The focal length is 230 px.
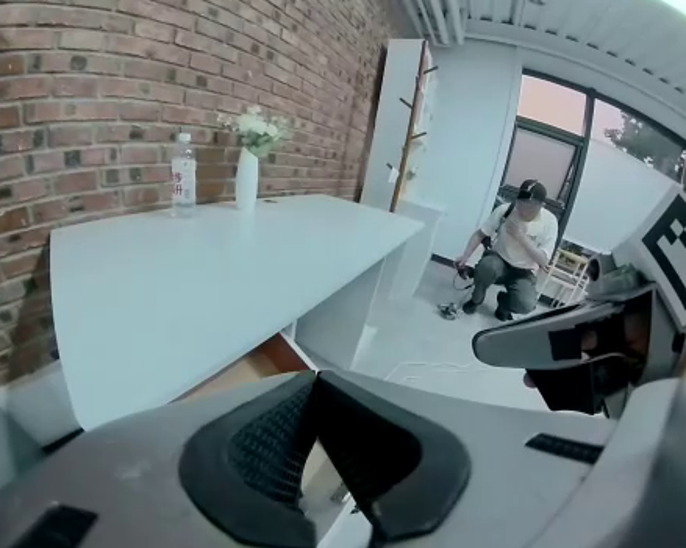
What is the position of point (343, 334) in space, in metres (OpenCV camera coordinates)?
(0.003, 0.273, 1.049)

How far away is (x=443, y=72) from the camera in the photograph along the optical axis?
2.129 metres

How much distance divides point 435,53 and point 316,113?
2415mm

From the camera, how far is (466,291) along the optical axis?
2.273m

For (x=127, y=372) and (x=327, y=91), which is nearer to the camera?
(x=127, y=372)

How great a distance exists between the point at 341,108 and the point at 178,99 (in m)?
0.969

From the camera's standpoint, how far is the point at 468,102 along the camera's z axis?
2168 mm

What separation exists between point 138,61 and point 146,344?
0.682 m

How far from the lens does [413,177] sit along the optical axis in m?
2.201

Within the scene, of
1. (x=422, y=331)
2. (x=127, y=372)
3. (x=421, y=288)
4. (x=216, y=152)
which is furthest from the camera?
(x=421, y=288)

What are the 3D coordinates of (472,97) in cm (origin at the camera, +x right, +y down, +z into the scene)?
(153.0, -193.8, 212.8)

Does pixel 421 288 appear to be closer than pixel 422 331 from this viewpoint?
No

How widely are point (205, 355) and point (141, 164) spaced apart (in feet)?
1.985

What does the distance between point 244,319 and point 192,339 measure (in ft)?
0.211

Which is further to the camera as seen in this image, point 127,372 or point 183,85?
point 183,85

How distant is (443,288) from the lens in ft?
7.352

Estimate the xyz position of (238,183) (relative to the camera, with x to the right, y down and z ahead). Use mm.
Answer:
(-321, -282, 652)

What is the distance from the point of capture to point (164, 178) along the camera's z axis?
0.534 m

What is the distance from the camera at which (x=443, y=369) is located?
1.281m

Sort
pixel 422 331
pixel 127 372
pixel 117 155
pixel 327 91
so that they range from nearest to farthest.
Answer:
pixel 127 372 < pixel 117 155 < pixel 327 91 < pixel 422 331

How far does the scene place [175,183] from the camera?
473 mm

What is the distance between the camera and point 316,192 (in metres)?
1.291

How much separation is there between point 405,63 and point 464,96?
144.0cm
